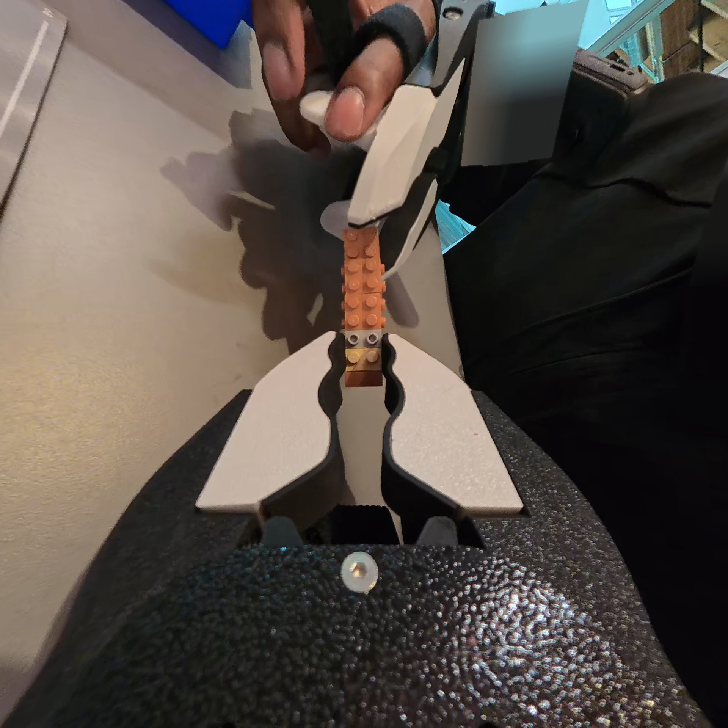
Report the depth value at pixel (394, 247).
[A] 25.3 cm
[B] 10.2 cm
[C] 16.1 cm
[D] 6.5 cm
[C]
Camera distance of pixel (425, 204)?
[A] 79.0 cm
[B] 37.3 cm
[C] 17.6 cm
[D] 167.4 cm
[C]
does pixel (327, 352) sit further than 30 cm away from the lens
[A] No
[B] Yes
[A]
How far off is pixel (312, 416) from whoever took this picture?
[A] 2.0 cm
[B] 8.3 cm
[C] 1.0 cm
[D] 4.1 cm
[B]
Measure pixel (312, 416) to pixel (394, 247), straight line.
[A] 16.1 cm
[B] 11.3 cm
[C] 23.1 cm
[B]
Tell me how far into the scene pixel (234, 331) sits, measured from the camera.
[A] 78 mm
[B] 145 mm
[B]
